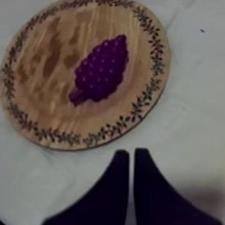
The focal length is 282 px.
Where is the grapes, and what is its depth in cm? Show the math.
Pixel: (102, 68)
Endpoints: (73, 103), (126, 44)
Size in pixels = sqrt((126 - 73)^2 + (103 - 44)^2) = 79 px
True size: about 12.3 cm
Distance = focal length * true size / size in pixels = 282 * 12.3 / 79 = 43.9 cm
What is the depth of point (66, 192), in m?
0.379
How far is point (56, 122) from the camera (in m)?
0.418
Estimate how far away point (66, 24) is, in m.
0.505
